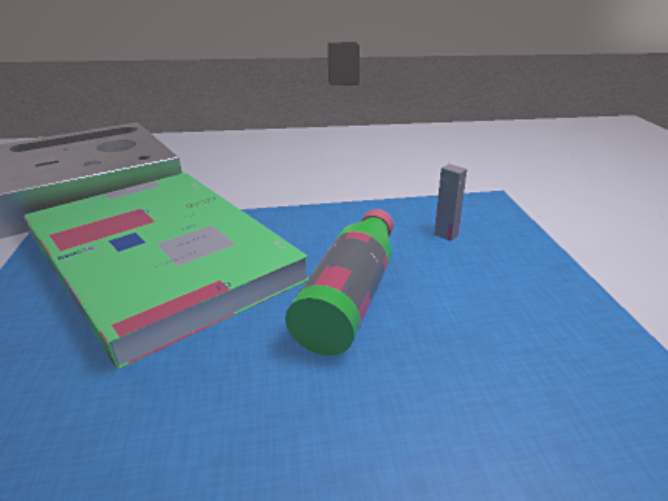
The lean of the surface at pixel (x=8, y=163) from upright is 90 deg.
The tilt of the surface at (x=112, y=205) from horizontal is 0 deg.
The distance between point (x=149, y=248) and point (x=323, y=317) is 18.6 centimeters.
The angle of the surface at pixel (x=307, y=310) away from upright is 0 deg.
